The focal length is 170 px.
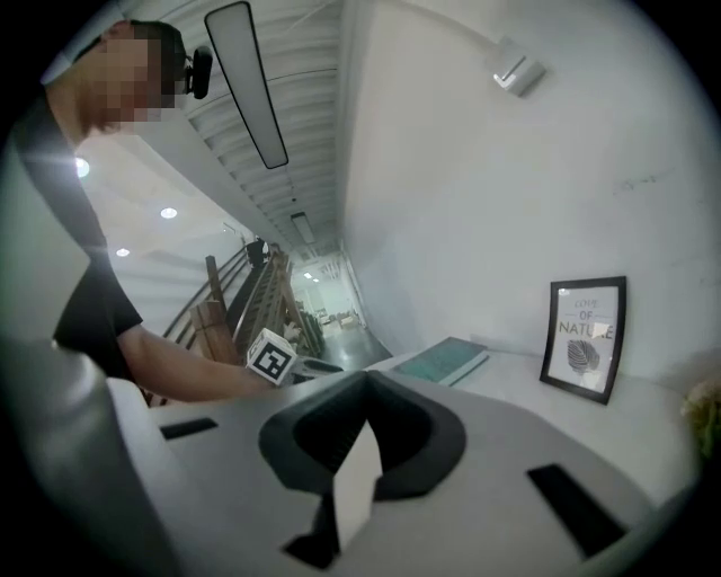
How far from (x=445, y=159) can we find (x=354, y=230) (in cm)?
167.8

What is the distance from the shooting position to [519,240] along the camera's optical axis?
11.67 inches

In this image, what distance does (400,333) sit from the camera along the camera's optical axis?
153.2 centimetres

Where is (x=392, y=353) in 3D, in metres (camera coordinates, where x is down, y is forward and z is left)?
(0.937, 2.238, -0.388)

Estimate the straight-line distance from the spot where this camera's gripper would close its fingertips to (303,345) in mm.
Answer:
2671

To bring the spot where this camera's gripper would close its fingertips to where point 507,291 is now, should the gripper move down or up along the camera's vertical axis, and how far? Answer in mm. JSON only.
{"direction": "up", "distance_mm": 38}

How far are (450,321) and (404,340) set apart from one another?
2.782 feet

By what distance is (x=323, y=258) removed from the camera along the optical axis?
4.356m

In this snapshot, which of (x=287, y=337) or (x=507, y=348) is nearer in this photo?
(x=507, y=348)

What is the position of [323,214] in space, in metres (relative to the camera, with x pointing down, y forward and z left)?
(-1.362, 3.077, 0.779)

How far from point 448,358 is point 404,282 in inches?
26.28

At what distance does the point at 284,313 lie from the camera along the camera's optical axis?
8.757 feet

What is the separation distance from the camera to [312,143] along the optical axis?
1.410m

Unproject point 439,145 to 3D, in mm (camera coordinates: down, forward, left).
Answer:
(-425, 406, -230)

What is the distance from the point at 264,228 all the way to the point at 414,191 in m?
2.608

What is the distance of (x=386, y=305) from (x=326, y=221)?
2.504 meters

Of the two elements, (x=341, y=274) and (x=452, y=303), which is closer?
(x=452, y=303)

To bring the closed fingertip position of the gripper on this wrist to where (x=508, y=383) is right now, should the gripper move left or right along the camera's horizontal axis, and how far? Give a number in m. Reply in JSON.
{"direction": "right", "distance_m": 0.325}

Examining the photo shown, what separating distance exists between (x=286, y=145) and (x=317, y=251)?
10.083ft

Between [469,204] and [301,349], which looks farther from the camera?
[301,349]

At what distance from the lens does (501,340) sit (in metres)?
0.413

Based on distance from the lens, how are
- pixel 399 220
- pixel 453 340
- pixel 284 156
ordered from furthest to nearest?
pixel 284 156 > pixel 399 220 > pixel 453 340

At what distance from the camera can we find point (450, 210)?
1.605ft

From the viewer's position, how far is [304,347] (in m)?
2.456

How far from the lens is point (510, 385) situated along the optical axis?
26.7 cm

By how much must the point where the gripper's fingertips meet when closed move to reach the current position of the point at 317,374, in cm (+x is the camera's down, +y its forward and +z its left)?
(11.6, 18.8, 8.3)

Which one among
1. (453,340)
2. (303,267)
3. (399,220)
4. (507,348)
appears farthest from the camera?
(303,267)
